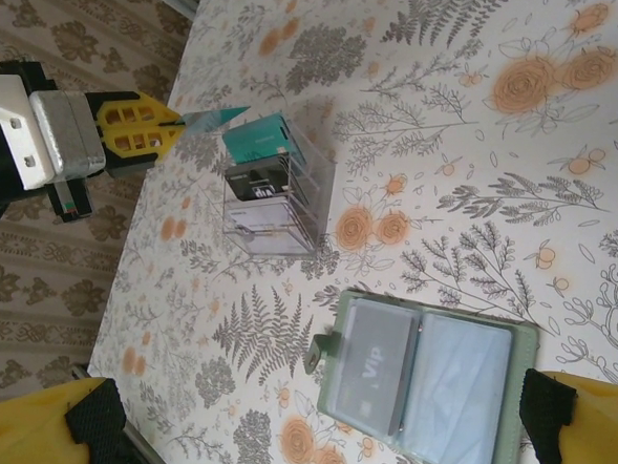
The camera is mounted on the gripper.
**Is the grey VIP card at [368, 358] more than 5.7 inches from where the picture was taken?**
Yes

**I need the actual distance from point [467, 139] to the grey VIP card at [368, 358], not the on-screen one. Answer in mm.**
~186 millimeters

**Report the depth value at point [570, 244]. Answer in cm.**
~24.8 centimeters

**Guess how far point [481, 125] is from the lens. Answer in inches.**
~12.2 inches

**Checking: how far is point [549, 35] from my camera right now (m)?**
~0.290 meters

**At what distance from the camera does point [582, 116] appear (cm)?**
~26.1 centimeters

